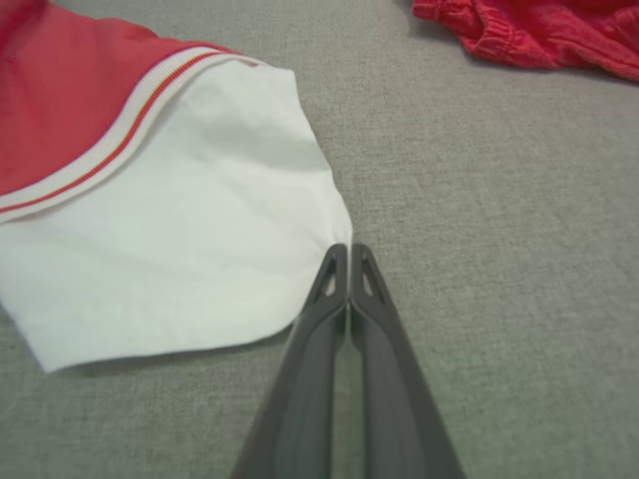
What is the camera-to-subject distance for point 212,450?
0.295 ft

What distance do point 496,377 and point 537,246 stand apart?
0.171 feet

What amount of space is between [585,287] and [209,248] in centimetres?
13.3

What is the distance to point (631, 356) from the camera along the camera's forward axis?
0.094 metres

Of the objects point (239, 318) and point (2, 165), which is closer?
point (239, 318)

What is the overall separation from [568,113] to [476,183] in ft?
0.257

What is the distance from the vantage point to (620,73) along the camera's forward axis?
0.167 meters

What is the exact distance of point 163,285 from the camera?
113 mm

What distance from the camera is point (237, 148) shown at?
0.431 ft

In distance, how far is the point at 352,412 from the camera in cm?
9.2

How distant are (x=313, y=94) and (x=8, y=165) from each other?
0.135 m

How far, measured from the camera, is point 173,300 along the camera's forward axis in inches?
4.36

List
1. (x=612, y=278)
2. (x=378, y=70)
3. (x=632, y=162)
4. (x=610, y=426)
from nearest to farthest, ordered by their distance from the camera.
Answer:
1. (x=610, y=426)
2. (x=612, y=278)
3. (x=632, y=162)
4. (x=378, y=70)

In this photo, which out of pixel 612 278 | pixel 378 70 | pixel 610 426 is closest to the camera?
pixel 610 426

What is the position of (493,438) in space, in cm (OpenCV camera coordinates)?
(4.9, 5.6, 8.7)

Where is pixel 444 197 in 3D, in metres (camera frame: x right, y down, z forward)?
(0.050, -0.017, 0.126)

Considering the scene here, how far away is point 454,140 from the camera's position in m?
0.143

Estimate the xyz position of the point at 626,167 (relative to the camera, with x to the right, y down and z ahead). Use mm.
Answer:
(139, -33, 132)

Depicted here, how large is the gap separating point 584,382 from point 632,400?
0.052ft

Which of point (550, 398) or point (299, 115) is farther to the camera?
point (299, 115)

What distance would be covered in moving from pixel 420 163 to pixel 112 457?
0.466ft

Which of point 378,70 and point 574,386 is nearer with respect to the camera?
point 574,386

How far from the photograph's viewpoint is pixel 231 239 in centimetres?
11.8
